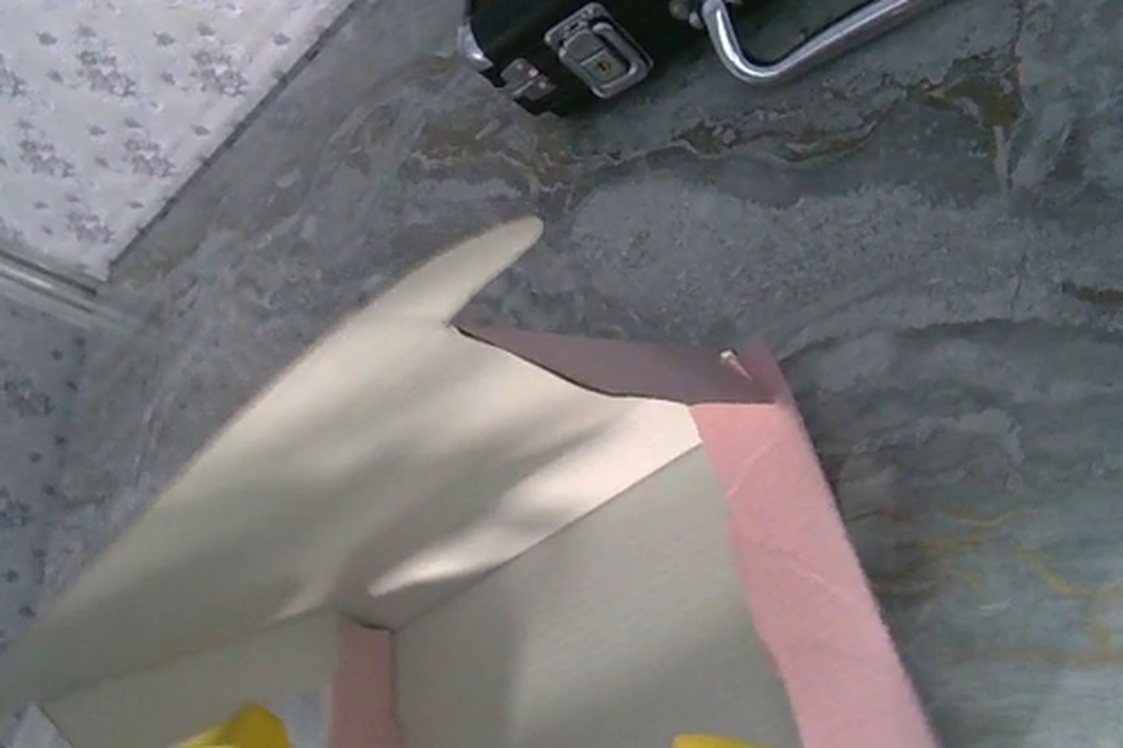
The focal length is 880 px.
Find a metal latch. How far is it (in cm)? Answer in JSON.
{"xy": [591, 43], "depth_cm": 33.6}
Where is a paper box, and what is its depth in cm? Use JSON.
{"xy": [551, 555], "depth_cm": 32.7}
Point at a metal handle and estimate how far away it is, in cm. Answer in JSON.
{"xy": [890, 10], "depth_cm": 27.9}
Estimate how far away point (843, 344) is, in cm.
26.6
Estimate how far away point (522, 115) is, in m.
0.426
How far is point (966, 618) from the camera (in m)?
0.218
